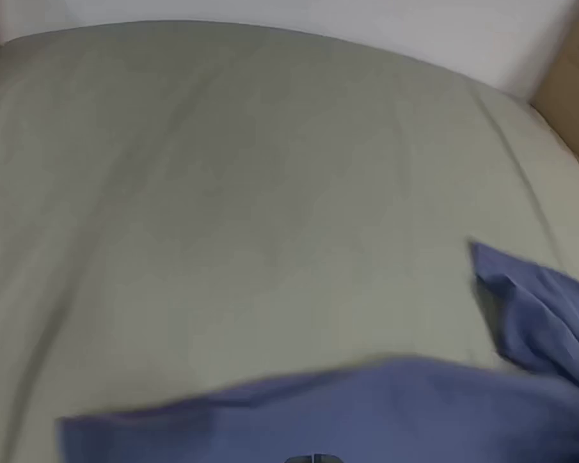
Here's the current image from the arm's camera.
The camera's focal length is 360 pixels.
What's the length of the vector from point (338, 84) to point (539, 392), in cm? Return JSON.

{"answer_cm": 52.6}

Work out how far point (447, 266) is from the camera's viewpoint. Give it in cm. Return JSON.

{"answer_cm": 31.5}

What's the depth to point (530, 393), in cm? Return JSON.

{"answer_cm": 21.9}

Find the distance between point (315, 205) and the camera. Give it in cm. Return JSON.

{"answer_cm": 33.8}

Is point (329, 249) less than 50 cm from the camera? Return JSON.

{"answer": true}

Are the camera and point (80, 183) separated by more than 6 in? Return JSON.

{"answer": true}

